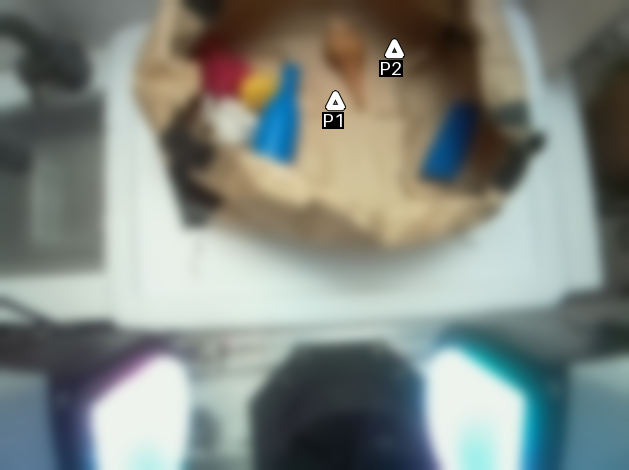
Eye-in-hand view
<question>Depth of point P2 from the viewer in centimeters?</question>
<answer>30.3 centimeters</answer>
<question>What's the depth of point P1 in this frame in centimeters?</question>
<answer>29.7 centimeters</answer>
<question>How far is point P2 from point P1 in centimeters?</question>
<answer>7.6 centimeters</answer>
